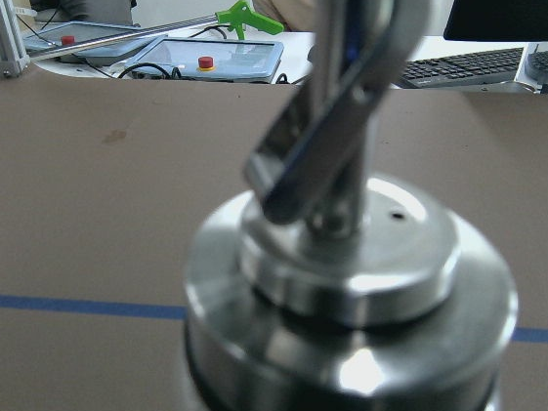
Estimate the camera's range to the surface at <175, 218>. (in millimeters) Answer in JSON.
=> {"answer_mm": 357}
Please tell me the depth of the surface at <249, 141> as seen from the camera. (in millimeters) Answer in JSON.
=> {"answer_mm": 469}
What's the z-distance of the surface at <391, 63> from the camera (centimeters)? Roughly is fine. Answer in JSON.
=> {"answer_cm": 10}
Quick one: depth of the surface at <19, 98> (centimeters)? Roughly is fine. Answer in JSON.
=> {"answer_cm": 55}
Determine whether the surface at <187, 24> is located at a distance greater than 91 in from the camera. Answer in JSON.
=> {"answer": false}
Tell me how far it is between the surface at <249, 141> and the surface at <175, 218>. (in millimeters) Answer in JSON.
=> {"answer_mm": 146}
